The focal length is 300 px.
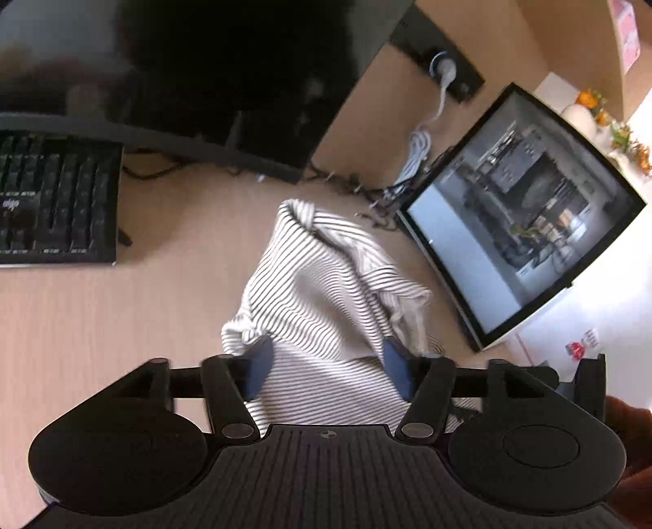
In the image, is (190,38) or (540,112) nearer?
(190,38)

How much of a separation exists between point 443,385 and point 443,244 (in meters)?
0.528

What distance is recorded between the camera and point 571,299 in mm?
483

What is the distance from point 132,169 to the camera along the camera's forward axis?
0.285 m

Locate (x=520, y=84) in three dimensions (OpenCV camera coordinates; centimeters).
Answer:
(44.9, -43.9, 51.2)

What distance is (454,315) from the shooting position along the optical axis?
51.9 centimetres

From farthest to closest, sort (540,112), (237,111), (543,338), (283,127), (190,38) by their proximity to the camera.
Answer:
(543,338), (540,112), (283,127), (237,111), (190,38)

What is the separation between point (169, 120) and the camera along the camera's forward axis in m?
0.205

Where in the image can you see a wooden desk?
[102, 325]

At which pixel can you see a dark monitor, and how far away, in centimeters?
[203, 73], 19.0 centimeters

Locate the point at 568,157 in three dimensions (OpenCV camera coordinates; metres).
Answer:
(0.404, -0.190, 0.371)

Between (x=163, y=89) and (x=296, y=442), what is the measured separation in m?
0.252

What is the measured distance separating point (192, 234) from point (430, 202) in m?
0.475

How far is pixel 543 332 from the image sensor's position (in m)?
0.532

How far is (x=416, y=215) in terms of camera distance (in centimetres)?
61.7

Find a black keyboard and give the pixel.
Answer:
[53,203]

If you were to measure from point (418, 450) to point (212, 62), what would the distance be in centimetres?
26.6

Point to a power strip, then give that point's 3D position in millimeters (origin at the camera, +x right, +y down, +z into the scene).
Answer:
(443, 68), at (193, -341, 406)

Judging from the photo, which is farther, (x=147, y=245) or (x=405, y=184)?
(x=405, y=184)

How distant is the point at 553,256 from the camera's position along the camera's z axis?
394mm

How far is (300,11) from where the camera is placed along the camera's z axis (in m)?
0.179
